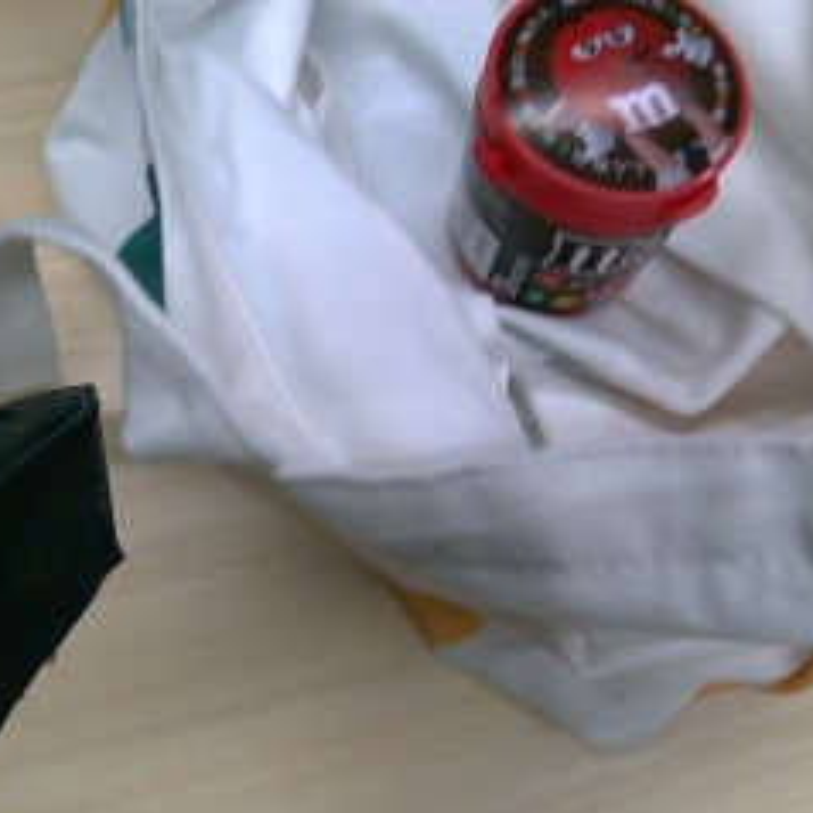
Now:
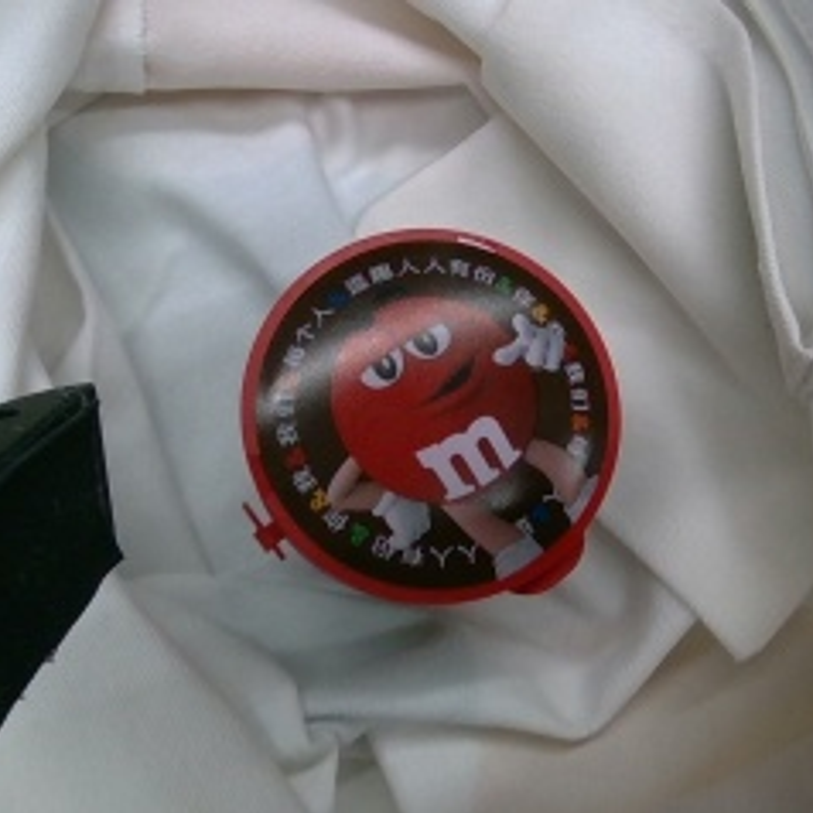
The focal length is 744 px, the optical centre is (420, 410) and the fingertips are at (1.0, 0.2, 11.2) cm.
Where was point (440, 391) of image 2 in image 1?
[626, 64]
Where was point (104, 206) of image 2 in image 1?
[333, 28]
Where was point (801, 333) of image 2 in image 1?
out of view
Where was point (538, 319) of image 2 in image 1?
[694, 33]
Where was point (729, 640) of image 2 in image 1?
out of view
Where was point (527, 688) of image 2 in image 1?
[650, 363]
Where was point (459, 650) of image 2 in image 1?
[603, 319]
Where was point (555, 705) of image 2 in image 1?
[670, 383]
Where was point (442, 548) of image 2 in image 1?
[621, 163]
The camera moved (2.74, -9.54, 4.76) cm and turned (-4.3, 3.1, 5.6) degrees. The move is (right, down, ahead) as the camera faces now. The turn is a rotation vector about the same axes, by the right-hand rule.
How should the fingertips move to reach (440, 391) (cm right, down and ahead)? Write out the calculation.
Same point in image 1: (626, 64)
Lens distortion: small
Corrected for the turn = (626, 64) rotated by (4.3, -3.1, -5.6) degrees = (552, -19)
Shift in y = -19 - 391 = -410 px
Pixels from centre = -19 - 410 = -429 px
Depth = (focal length * move down - pixels from centre * move ahead) / shift = (744 * (-9.54) - (-429) * 4.76) / (-410) = (-7097.76 - (-2042.04)) / (-410) = -5055.72 / (-410) = 12.3 cm
Right of the camera = (x - centre x) * depth / focal length = (440 - 420) * 12.3 / 744 = 0.3 cm
Down from the camera = (y - centre y) * depth / focal length = (391 - 410) * 12.3 / 744 = -0.3 cm
Offset = (right, down, depth) - fingertips = (0.3, -0.3, 12.3) - (1.0, 0.2, 11.2) = (-0.7, -0.5, 1.1) cm
Between the fingers? maybe
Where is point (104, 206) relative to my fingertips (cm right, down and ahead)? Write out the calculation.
Same point in image 1: (333, 28)
Lens distortion: small
Corrected for the turn = (333, 28) rotated by (4.3, -3.1, -5.6) degrees = (246, -36)
Shift in y = -36 - 206 = -242 px
Pixels from centre = -36 - 410 = -446 px
Depth = (focal length * move down - pixels from centre * move ahead) / shift = (744 * (-9.54) - (-446) * 4.76) / (-242) = (-7097.76 - (-2122.96)) / (-242) = -4974.8 / (-242) = 20.6 cm
Right of the camera = (x - centre x) * depth / focal length = (104 - 420) * 20.6 / 744 = -8.7 cm
Down from the camera = (y - centre y) * depth / focal length = (206 - 410) * 20.6 / 744 = -5.6 cm
Offset = (right, down, depth) - fingertips = (-8.7, -5.6, 20.6) - (1.0, 0.2, 11.2) = (-9.7, -5.8, 9.4) cm
Between the fingers? no
